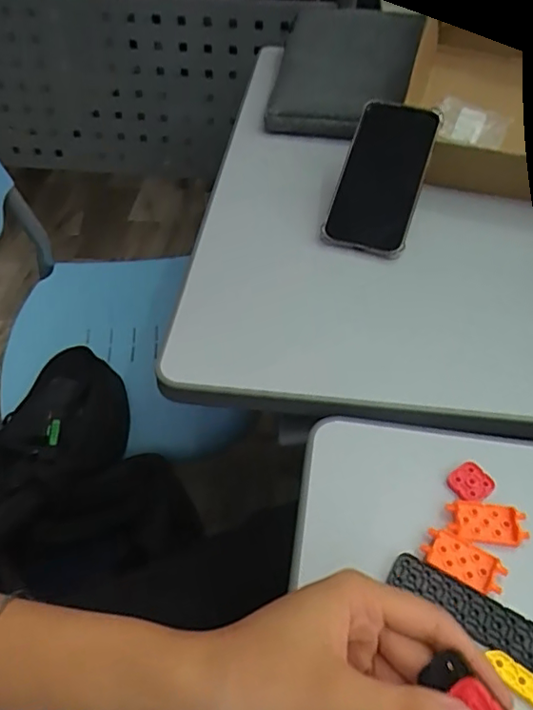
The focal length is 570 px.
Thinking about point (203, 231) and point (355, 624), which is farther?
point (203, 231)

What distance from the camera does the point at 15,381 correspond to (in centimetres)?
109.3

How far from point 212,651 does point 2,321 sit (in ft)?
4.25

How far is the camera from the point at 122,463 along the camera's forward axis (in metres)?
0.69

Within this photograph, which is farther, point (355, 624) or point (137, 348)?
point (137, 348)

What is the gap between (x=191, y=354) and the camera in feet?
2.23

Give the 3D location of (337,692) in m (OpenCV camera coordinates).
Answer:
(0.030, 0.143, 0.239)

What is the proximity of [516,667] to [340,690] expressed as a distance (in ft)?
0.41

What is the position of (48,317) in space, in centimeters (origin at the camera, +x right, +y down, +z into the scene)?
(-39.5, -6.8, 102.3)

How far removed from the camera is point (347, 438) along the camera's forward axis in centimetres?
40.8

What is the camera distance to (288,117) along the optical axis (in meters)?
0.72

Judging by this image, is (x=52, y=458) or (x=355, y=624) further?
(x=52, y=458)

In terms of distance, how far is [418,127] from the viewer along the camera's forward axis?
58.9 cm

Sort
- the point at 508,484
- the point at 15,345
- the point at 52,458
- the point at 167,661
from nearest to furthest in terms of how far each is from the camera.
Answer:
1. the point at 167,661
2. the point at 508,484
3. the point at 52,458
4. the point at 15,345

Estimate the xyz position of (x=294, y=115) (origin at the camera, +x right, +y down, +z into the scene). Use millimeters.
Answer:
(36, -305, 720)

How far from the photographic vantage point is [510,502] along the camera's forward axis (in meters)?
0.38

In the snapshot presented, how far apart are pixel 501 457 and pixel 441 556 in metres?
0.09

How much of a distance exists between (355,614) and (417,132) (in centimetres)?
49.0

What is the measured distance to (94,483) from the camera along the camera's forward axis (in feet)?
2.21

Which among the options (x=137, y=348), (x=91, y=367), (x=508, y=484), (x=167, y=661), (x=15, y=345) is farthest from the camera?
(x=15, y=345)

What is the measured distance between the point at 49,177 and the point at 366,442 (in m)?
1.75

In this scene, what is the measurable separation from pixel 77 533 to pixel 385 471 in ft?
1.45

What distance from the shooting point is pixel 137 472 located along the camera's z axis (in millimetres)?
694
